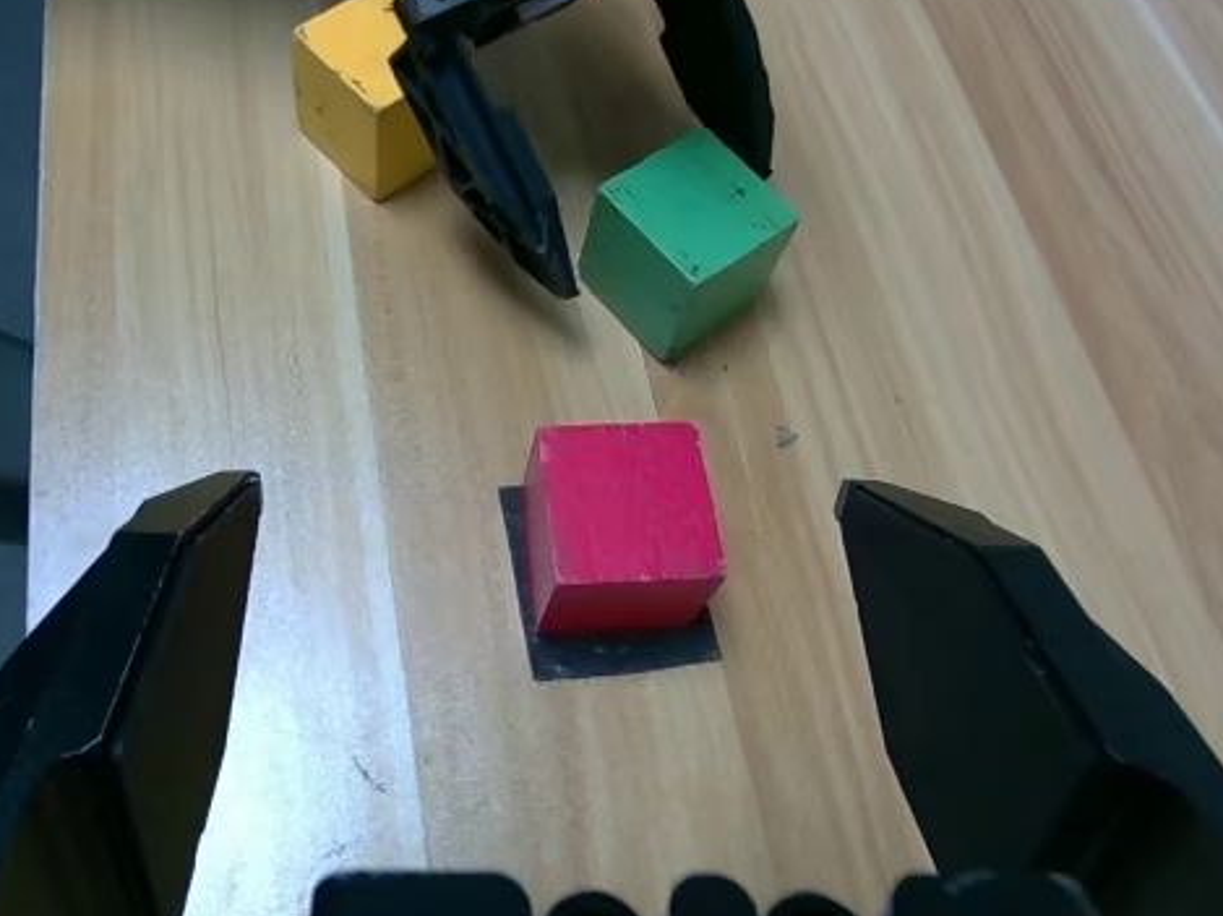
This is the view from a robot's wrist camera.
I'm about to grab the small matte green cube at pixel (689,233). How wide is it? (Unit: centimetres) Digits only. -> 5.5
Tell me which of the small matte yellow cube at pixel (353,108) and the red block sits nearer to the lens. -> red block
The red block at pixel (619,502) to the small matte green cube at pixel (689,233), how far? (Unit: centimetres) Digits only. -> 8.6
Please tell me the depth of the small matte green cube at pixel (689,233) as seen from the camera. (Unit: centimetres) Digits only. -> 28.1
